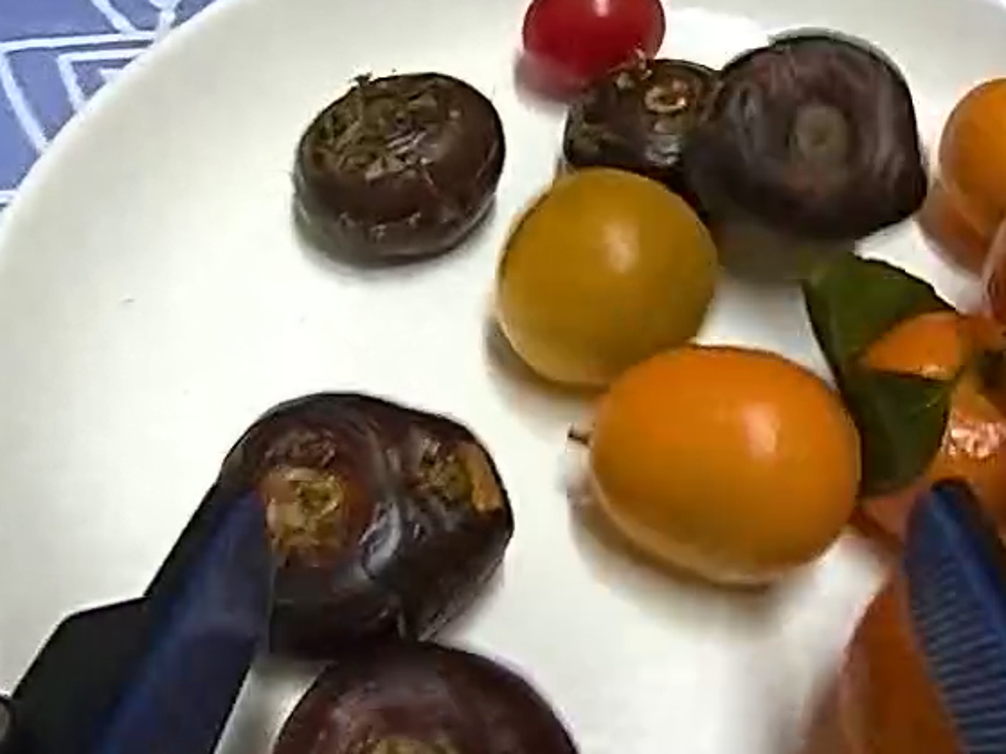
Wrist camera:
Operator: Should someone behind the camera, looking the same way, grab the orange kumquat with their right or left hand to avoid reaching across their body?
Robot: right
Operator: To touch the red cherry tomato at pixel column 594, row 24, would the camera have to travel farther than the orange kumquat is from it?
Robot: yes
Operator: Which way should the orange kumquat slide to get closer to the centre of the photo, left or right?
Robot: left
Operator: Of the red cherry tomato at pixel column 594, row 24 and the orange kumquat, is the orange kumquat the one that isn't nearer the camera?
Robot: no
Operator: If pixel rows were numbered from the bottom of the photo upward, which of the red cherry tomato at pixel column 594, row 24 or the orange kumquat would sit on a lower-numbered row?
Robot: the orange kumquat
